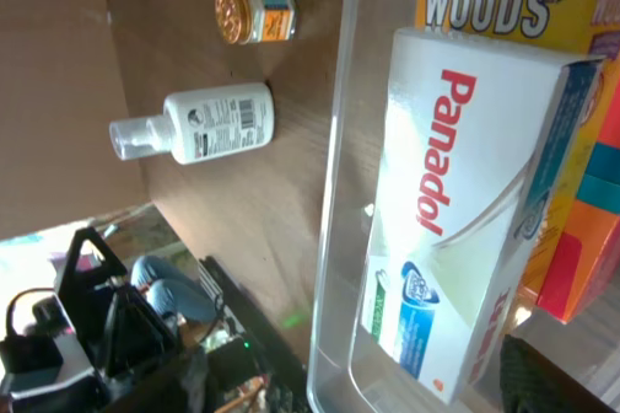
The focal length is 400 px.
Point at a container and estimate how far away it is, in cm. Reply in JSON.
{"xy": [214, 123], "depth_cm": 35.1}
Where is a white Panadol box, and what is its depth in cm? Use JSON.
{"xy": [486, 96], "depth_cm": 9.7}
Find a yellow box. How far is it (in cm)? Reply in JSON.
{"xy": [585, 26], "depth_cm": 10.0}
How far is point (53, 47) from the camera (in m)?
0.740
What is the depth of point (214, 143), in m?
0.360
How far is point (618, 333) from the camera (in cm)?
19.6
